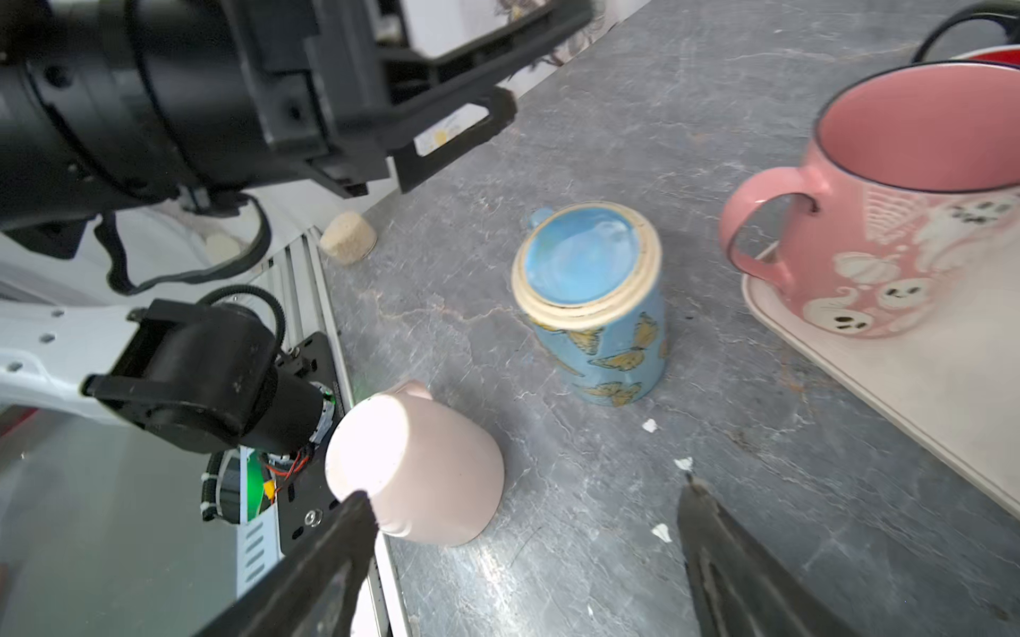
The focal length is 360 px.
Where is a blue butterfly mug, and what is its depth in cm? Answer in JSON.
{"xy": [586, 270], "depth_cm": 19.1}
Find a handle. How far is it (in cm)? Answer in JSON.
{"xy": [777, 182], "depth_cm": 17.9}
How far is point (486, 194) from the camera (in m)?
0.451
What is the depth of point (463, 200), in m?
0.461
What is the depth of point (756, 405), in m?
0.234
